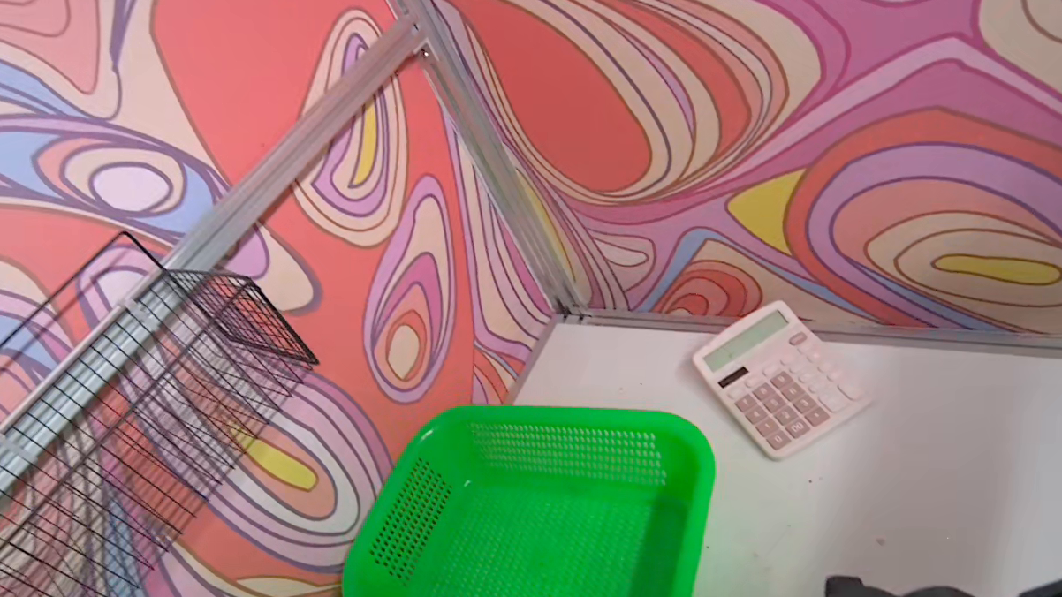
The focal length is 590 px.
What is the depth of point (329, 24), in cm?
65.5
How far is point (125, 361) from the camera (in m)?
0.51
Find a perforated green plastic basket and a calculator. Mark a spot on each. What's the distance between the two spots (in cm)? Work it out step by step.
Perforated green plastic basket: at (539, 515), depth ≈ 70.4 cm
Calculator: at (786, 389), depth ≈ 63.1 cm
Offset across the image ≈ 29.1 cm
Depth offset = 70.4 − 63.1 = 7.3 cm
Distance = √(offset across the image² + depth offset²) = √(29.1² + 7.3²) = 30.0 cm
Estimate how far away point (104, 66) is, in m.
0.52
